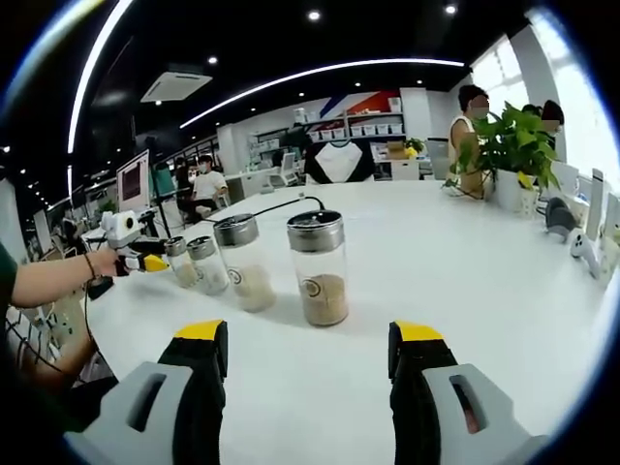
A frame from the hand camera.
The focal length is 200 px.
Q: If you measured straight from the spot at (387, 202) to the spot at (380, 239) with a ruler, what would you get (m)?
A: 0.288 m
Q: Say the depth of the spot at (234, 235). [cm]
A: 21.6 cm
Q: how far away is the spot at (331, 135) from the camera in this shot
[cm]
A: 458.7 cm
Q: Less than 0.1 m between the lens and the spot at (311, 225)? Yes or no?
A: No
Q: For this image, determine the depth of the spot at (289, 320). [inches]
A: 9.2 in
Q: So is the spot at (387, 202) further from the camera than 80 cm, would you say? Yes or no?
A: No
